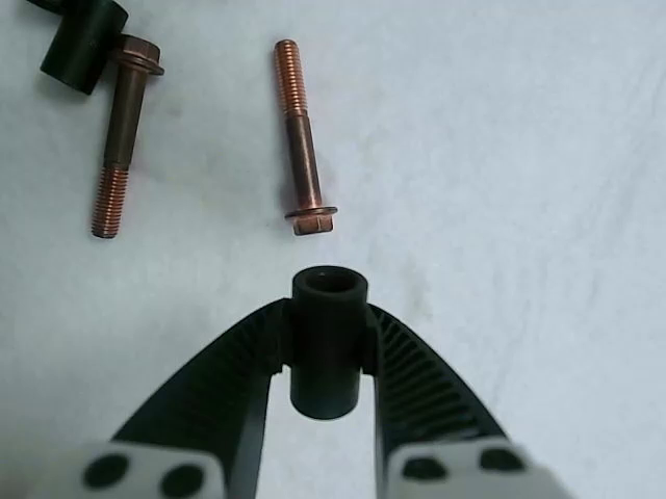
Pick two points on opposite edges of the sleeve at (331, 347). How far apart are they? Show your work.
Real span ≈ 4.5 cm
Opposite edges: (331, 266), (331, 419)
Span in the image = 419 − 266 = 153 px
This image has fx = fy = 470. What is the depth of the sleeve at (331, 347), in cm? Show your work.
Distance from the camera = focal length × real span / span in the image = 470 × 4.5 / 153 = 13.8 cm
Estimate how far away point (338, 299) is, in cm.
12.3
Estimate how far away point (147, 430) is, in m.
0.084
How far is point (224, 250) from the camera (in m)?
0.190
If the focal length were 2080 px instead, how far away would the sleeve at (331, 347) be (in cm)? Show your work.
Distance from the camera = focal length × real span / span in the image = 2080 × 4.5 / 153 = 61.2 cm
